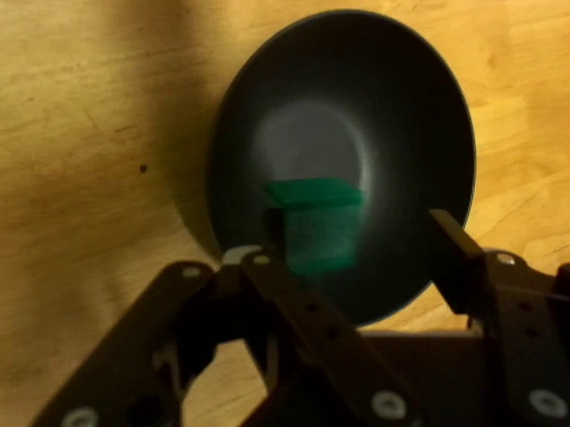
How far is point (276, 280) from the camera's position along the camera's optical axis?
11.2 cm

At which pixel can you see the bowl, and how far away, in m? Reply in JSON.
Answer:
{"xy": [408, 130], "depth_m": 0.314}

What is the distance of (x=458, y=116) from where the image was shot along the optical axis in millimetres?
290

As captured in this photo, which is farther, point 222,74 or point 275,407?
point 222,74

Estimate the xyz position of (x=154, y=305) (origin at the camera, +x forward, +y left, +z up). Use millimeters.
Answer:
(100, 30, -21)

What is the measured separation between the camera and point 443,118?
0.30 m

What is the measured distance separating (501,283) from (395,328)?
287mm

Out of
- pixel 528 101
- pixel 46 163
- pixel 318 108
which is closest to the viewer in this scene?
pixel 46 163

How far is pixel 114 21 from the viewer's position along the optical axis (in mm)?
266

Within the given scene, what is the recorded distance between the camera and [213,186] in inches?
10.27

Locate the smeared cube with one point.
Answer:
(320, 233)

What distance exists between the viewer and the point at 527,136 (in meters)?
0.42

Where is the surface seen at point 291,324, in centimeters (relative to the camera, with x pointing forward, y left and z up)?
(8.9, -0.1, -2.3)

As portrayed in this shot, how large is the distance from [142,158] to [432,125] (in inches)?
7.76

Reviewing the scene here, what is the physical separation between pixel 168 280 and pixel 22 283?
0.20 metres

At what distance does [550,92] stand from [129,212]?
1.317ft

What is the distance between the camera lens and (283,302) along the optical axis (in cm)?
9.6

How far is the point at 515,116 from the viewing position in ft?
1.34

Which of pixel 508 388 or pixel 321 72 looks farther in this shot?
pixel 321 72
